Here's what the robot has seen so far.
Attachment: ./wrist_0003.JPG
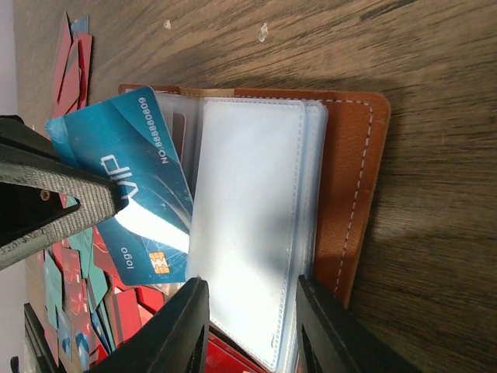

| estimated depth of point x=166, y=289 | 177 millimeters |
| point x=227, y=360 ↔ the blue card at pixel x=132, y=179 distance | 90 millimeters |
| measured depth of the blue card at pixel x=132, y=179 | 129 millimeters |
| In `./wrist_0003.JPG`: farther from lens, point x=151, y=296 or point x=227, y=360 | point x=151, y=296 |
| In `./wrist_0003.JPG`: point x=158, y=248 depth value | 138 millimeters |
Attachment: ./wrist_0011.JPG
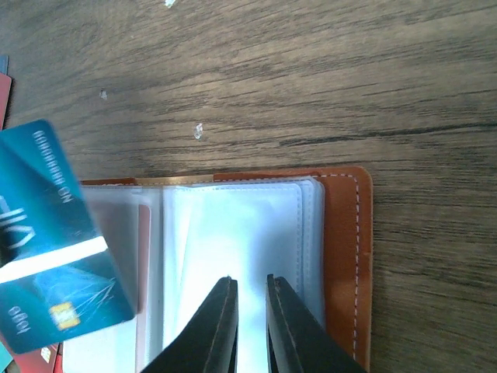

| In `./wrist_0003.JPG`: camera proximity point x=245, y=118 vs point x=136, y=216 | point x=245, y=118 |
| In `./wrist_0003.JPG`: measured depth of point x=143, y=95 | 117 millimeters |
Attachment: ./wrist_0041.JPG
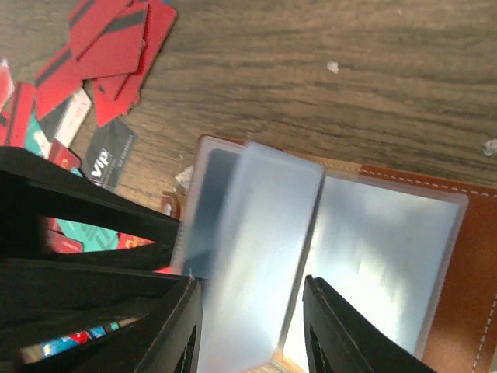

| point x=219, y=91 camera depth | 189 millimeters |
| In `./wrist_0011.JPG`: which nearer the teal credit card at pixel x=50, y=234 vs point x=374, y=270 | point x=374, y=270 |
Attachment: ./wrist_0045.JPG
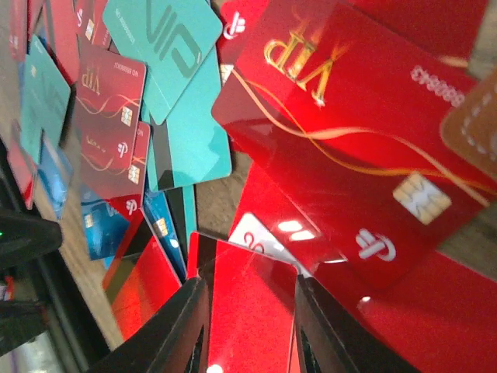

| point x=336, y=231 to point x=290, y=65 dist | 54 millimeters |
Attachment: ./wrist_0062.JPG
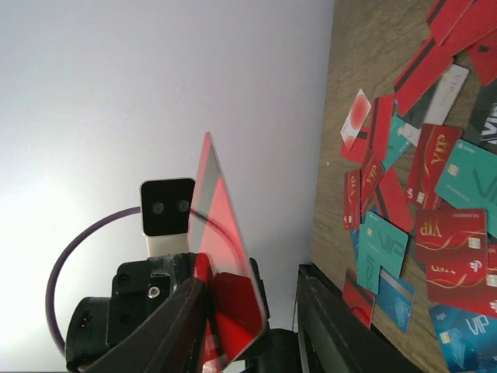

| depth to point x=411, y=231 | 329 millimeters |
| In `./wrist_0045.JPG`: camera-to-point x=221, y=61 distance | 117 millimeters |
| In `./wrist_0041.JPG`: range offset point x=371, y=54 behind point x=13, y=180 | 46 millimeters |
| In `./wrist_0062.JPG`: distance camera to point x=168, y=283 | 185 millimeters |
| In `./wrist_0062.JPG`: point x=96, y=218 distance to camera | 664 millimeters |
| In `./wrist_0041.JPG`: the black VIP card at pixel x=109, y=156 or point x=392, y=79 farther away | the black VIP card at pixel x=109, y=156 |
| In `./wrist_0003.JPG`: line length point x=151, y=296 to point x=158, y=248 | 70 millimeters |
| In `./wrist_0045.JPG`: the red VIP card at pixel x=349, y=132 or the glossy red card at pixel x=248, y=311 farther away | the glossy red card |
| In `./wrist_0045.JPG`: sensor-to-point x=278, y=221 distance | 104 millimeters |
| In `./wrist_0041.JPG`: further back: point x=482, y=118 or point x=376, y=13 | point x=376, y=13 |
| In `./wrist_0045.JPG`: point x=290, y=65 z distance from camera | 97 millimeters |
